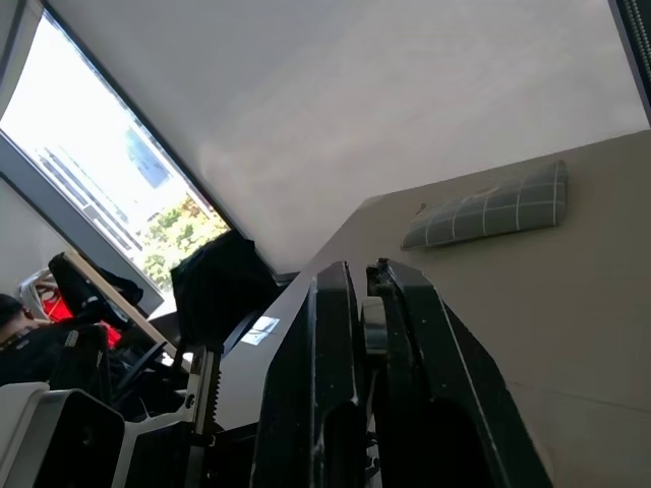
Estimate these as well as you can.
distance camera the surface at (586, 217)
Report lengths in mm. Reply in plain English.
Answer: The depth of the surface at (586, 217) is 447 millimetres.
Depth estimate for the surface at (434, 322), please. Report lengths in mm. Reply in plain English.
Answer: Relative to the camera, the surface at (434, 322) sits at a depth of 70 millimetres.
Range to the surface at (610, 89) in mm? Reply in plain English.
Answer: Relative to the camera, the surface at (610, 89) sits at a depth of 690 millimetres.
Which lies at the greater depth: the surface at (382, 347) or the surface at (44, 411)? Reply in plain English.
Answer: Of the surface at (382, 347) and the surface at (44, 411), the one with the larger depth is the surface at (44, 411).
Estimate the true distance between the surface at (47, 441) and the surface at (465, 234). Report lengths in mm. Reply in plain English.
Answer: A straight line from the surface at (47, 441) to the surface at (465, 234) would be 512 millimetres long.
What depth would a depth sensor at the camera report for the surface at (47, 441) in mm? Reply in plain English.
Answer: The estimated depth of the surface at (47, 441) from the camera is 124 millimetres.
